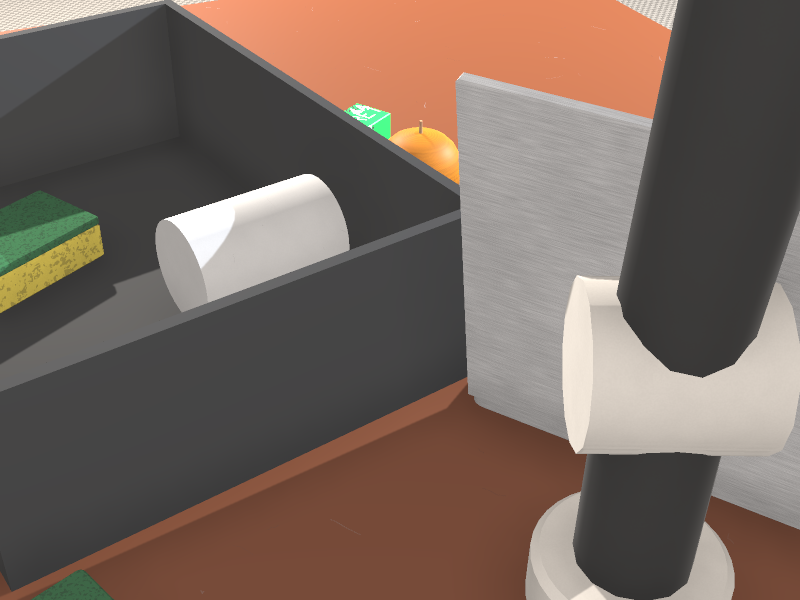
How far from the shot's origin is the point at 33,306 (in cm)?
72.5

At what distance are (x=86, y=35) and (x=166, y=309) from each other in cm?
25.4

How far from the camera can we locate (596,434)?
1.396ft

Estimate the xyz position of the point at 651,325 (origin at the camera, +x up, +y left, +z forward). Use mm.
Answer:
(-10, -94, 407)

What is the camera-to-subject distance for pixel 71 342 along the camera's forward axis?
69.4cm

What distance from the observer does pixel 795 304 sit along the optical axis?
48.2 cm

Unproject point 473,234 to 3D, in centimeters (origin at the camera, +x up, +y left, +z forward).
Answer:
(3.4, -3.8, 56.0)

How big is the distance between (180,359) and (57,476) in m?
0.08

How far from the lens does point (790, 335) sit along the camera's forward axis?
16.45 inches

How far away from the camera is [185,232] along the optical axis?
654 millimetres

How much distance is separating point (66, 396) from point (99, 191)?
0.39 meters

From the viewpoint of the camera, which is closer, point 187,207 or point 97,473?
point 97,473

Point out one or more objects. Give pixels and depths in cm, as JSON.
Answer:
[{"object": "mug", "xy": [249, 239], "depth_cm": 66.6}]

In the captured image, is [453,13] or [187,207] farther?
[453,13]

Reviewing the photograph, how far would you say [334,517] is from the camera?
0.58 meters

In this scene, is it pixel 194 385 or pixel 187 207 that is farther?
pixel 187 207

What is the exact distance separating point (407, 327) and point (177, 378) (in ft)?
0.48

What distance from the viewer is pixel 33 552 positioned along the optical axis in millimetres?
531
